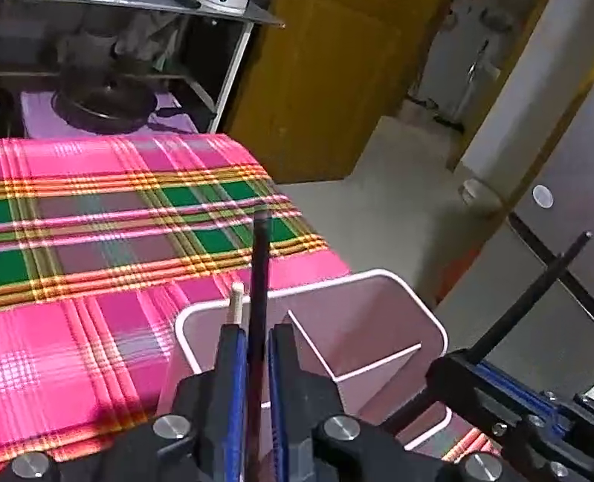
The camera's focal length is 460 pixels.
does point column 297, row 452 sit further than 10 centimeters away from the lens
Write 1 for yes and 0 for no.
0
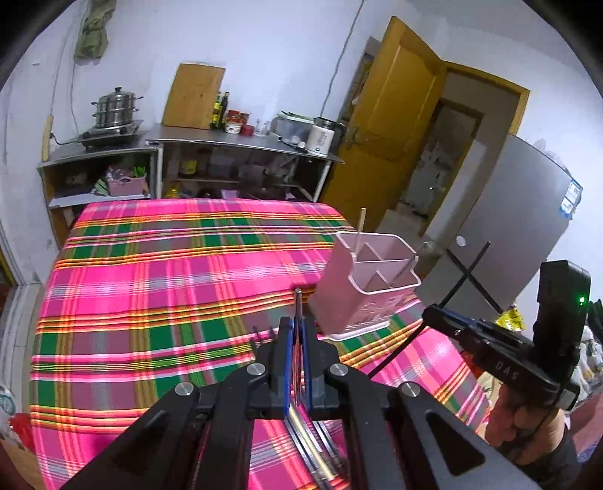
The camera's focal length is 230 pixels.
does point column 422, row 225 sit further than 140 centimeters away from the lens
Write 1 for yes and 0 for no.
1
